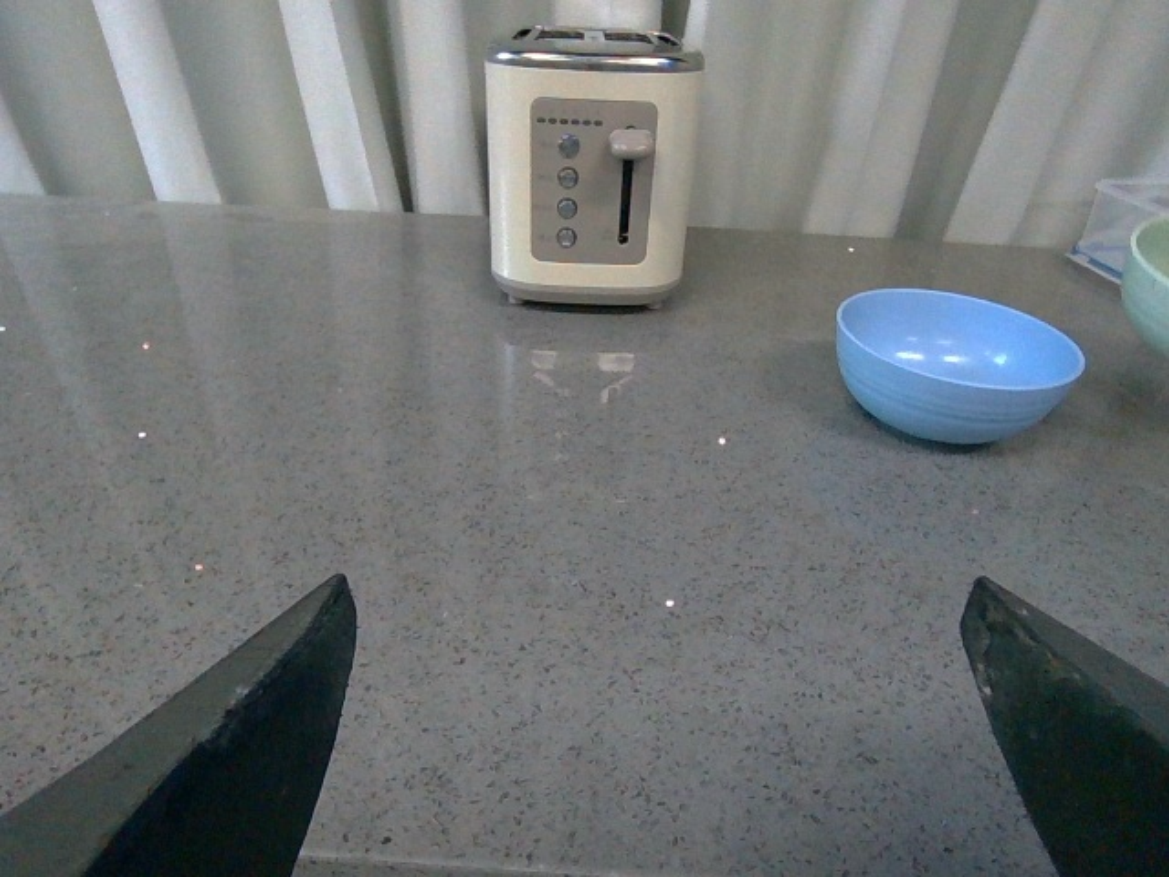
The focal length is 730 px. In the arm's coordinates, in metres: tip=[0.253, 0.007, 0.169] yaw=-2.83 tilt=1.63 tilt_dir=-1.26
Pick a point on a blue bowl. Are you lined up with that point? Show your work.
Blue bowl: pixel (979, 346)
Going straight down, the gripper lands: below the picture
Gap right in the picture ≈ 0.247 m
Gap up in the picture ≈ 0.361 m
Picture right, in the arm's axes = (cos(yaw), sin(yaw)) = (cos(-2.83), sin(-2.83)) = (-0.952, -0.307)
Picture up, in the arm's axes = (-sin(yaw), cos(yaw)) = (0.307, -0.952)
Move = gap right * picture right + gap up * picture up = 0.247 * (-0.952, -0.307) + 0.361 * (0.307, -0.952) = (-0.124, -0.420) m
Target = tip + move = (0.253, 0.007) + (-0.124, -0.420) = (0.129, -0.413) m
Distance to move = sqrt((-0.124)^2 + (-0.420)^2) = 0.438 m
Lined up (within 0.02 m)? 0.438 >= 0.02, so no
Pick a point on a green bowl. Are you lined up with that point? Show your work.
Green bowl: pixel (1146, 269)
Going straight down, the gripper lands: below the picture
Gap right in the picture ≈ 0.298 m
Gap up in the picture ≈ 0.311 m
Picture right, in the arm's axes = (cos(yaw), sin(yaw)) = (cos(-2.83), sin(-2.83)) = (-0.952, -0.307)
Picture up, in the arm's axes = (-sin(yaw), cos(yaw)) = (0.307, -0.952)
Move = gap right * picture right + gap up * picture up = 0.298 * (-0.952, -0.307) + 0.311 * (0.307, -0.952) = (-0.188, -0.388) m
Target = tip + move = (0.253, 0.007) + (-0.188, -0.388) = (0.065, -0.381) m
Distance to move = sqrt((-0.188)^2 + (-0.388)^2) = 0.431 m
Lined up (within 0.02 m)? 0.431 >= 0.02, so no
